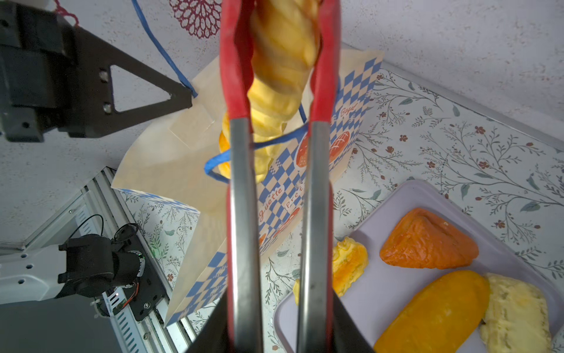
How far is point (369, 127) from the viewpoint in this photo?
1.517 ft

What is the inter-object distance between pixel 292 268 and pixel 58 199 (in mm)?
669

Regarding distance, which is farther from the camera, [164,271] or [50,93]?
[164,271]

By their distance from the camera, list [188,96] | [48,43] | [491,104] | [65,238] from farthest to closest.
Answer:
[65,238] → [491,104] → [188,96] → [48,43]

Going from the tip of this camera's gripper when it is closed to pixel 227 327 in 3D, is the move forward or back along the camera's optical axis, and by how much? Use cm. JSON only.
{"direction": "back", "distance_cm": 3.0}

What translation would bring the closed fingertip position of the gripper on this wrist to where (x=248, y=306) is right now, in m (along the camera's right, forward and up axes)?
(-0.008, -0.036, 0.013)

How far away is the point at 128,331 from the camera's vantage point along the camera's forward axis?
0.398 meters

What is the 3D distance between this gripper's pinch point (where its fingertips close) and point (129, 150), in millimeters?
208

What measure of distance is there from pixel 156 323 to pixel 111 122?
1.381ft

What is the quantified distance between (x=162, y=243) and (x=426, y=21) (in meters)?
0.749

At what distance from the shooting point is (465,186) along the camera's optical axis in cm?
37.8

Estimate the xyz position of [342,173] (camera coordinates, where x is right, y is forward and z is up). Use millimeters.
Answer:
(135, 430, -5)

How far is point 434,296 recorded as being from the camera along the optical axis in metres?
0.292

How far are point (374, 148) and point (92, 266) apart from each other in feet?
1.868

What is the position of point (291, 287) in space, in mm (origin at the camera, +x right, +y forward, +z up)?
(21, 371, -204)

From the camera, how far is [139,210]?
505 mm

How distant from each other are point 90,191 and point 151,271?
0.324m

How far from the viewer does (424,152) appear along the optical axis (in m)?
0.417

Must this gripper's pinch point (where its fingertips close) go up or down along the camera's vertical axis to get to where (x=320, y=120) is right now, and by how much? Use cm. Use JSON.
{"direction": "up", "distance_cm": 6.6}

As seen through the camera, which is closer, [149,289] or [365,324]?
[365,324]

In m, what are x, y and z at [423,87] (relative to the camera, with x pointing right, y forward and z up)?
(0.344, 0.472, 0.189)

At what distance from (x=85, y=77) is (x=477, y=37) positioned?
605 mm

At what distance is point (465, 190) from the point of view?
37.6 cm

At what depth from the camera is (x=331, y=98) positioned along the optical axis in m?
0.063

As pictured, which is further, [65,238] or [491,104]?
[65,238]

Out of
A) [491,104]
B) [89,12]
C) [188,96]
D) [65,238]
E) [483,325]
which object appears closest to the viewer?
[188,96]

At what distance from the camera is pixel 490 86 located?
0.423 metres
